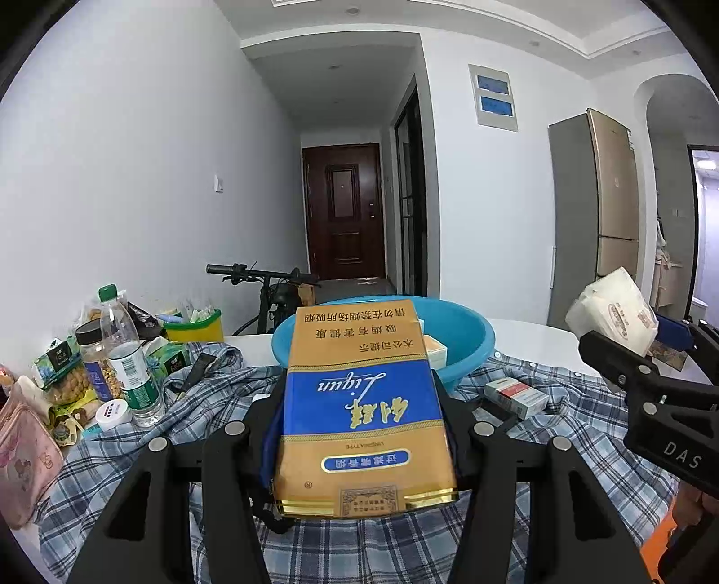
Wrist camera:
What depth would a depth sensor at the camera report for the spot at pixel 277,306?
1.51 metres
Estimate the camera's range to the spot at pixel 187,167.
0.94 metres
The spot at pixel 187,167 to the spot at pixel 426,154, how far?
1.49 metres
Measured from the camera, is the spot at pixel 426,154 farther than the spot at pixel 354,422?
yes
